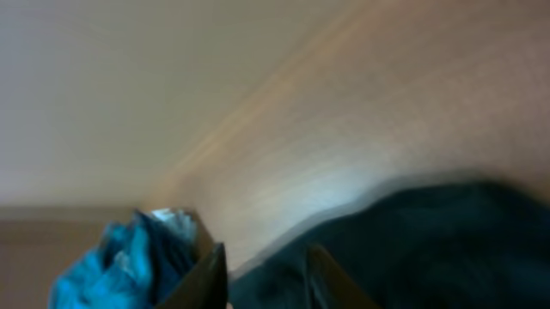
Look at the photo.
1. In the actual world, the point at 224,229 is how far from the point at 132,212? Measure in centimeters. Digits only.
67.7
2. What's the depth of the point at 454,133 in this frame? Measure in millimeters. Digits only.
205
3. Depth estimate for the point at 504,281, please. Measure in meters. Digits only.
0.169
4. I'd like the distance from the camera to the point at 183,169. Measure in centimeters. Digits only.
62.7
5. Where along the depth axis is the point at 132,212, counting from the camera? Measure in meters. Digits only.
0.977
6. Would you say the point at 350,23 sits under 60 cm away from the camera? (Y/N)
Y
